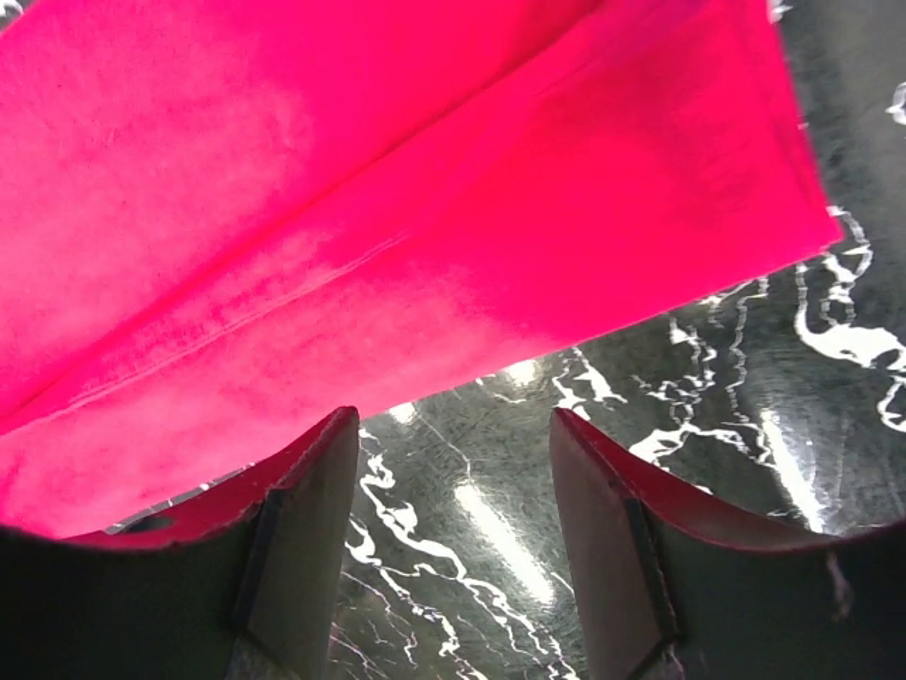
how far do I still have to push forward to be even with the red cloth at (281, 211)
Give it in m. 0.085
Which way, and how far, should the hand shift sideways to be centered on the red cloth at (281, 211) in m? Use signs: + is left. 0.062
